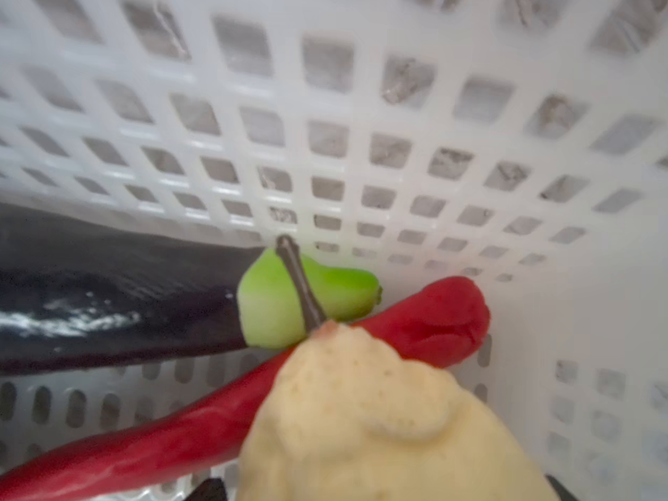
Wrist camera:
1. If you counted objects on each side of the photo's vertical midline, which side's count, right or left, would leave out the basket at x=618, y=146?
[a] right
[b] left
b
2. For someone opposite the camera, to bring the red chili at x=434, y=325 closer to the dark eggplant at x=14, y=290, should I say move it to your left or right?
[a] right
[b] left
a
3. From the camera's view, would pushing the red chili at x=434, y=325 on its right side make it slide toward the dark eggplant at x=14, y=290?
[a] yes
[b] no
a
